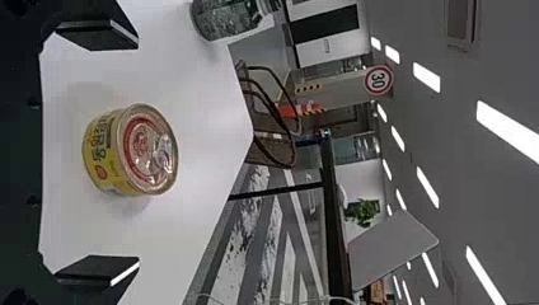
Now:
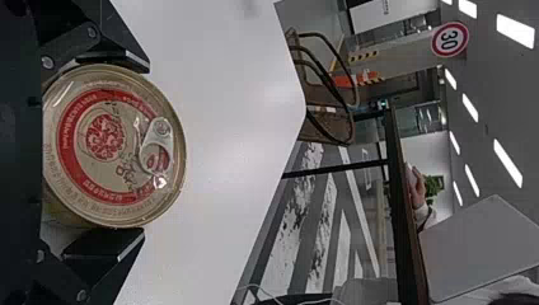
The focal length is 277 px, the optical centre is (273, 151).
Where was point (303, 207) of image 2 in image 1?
[249, 230]
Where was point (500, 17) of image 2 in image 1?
[415, 65]
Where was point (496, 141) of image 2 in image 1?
[418, 168]
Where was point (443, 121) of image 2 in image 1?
[377, 149]
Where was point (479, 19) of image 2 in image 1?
[401, 65]
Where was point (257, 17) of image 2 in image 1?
[217, 63]
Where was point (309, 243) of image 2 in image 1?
[255, 265]
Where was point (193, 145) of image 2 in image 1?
hidden
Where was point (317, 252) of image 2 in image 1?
[262, 274]
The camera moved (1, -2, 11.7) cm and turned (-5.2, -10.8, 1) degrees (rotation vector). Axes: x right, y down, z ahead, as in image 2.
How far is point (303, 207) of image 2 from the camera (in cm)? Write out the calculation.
In image 1: (249, 230)
Lens distortion: small
With the camera's turn undone = (249, 230) rotated by (5.2, 10.8, -1) degrees = (303, 203)
Shift in y = 203 - 207 = -4 px, too small to triangulate
Depth: about 266.0 cm
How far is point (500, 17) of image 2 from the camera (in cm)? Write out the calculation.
In image 1: (415, 65)
Lens distortion: small
With the camera's turn undone = (415, 65) rotated by (5.2, 10.8, -1) degrees = (494, 20)
Shift in x = 494 - 500 = -6 px, too small to triangulate
Depth: about 419.1 cm
